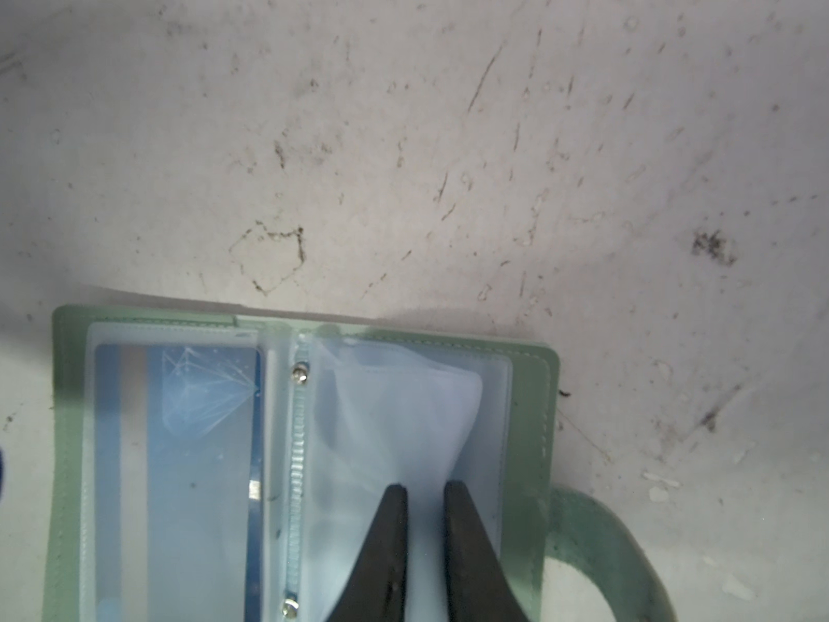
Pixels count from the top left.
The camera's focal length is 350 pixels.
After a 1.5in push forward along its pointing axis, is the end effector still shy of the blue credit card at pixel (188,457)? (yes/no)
No
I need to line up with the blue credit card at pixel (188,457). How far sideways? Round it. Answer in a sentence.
To line the gripper up with the blue credit card at pixel (188,457), it needs to move 3in to the left.
